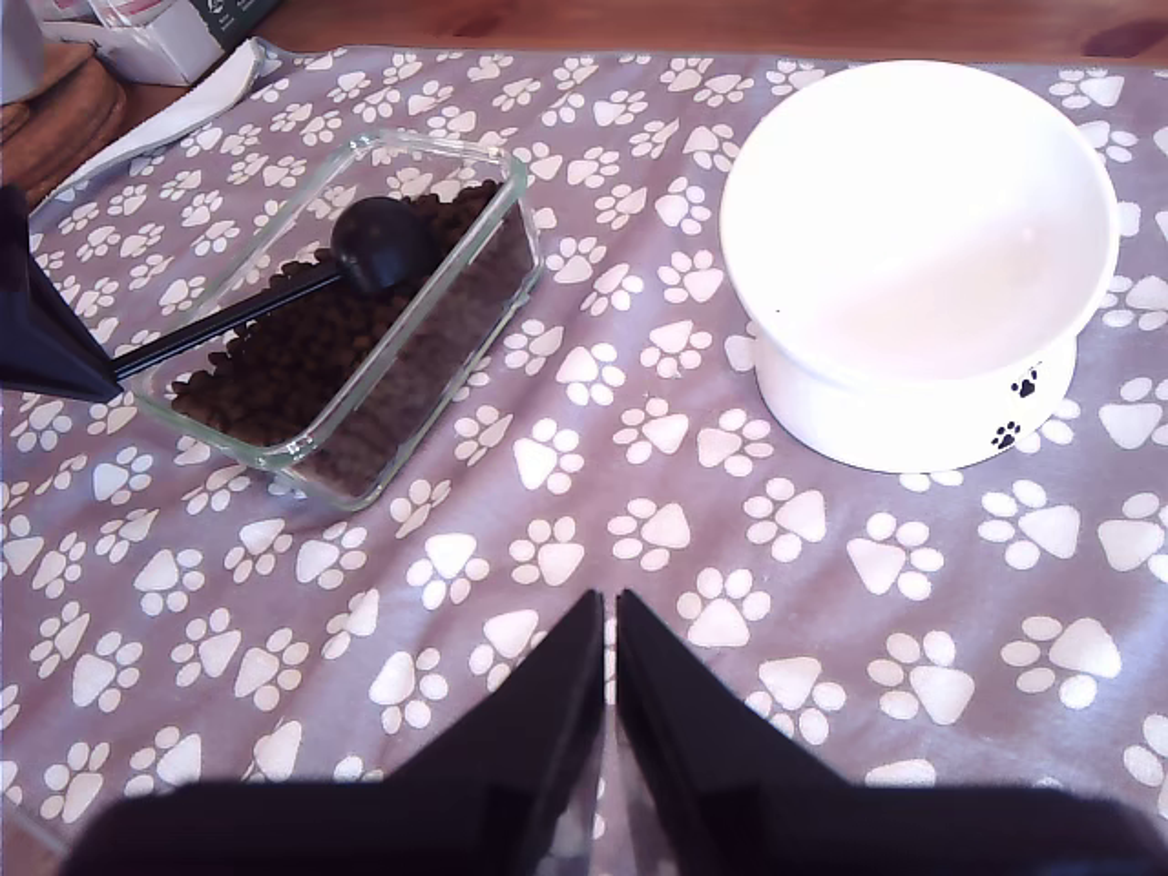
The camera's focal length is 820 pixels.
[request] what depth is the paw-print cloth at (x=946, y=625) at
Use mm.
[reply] around 276 mm
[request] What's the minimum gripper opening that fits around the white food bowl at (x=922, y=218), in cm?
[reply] around 12.4 cm
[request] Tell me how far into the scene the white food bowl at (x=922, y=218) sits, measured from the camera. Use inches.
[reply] around 12.3 in
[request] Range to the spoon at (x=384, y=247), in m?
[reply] around 0.384 m
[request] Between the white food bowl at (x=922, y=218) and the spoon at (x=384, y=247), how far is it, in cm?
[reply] around 23.3 cm
